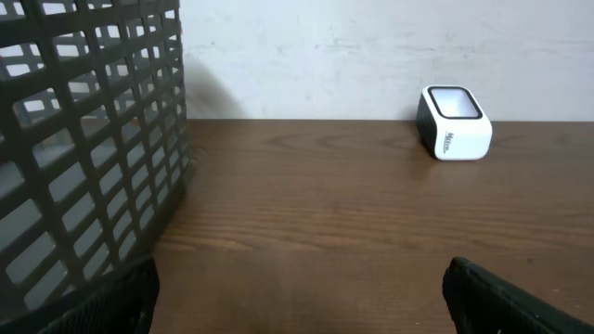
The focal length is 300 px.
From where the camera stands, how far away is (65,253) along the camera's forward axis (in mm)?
180

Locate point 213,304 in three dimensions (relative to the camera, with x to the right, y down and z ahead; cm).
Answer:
(-7.7, 12.2, 26.6)

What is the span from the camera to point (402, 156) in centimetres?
49.5

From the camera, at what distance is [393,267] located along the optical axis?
304 millimetres

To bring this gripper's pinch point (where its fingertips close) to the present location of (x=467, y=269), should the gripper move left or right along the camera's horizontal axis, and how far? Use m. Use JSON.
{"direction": "right", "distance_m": 0.047}

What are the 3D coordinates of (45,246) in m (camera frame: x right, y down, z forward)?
(-0.141, 0.044, 0.165)

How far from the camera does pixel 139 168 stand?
0.851ft

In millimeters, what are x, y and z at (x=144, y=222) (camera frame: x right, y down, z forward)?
(-149, 52, 286)

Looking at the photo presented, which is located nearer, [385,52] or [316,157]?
[316,157]

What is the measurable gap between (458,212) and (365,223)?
0.124 m

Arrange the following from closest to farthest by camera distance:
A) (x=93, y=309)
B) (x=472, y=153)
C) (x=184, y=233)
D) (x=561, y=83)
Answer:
(x=93, y=309) → (x=184, y=233) → (x=472, y=153) → (x=561, y=83)

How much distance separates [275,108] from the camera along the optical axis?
0.583m

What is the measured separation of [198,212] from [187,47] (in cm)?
30.8

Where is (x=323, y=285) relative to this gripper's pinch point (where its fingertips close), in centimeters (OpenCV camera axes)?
(2.3, 7.8, 19.0)

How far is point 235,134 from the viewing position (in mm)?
549

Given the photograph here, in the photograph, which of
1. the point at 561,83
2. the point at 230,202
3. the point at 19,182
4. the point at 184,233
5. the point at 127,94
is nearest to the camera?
the point at 19,182

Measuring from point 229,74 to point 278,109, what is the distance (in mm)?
111

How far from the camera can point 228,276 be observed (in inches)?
11.44

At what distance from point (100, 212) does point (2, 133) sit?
9.1cm

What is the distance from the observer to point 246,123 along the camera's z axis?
0.590 meters

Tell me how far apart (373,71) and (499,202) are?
302mm

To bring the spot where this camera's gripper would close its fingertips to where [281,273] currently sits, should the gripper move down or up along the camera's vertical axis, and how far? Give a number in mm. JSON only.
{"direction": "down", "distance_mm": 70}

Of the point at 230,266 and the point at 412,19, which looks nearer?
the point at 230,266

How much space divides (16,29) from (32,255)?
0.112 m

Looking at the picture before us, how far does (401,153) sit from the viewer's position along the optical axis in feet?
1.643

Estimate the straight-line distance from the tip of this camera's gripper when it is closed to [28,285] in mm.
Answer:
155

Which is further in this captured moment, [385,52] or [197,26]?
[385,52]
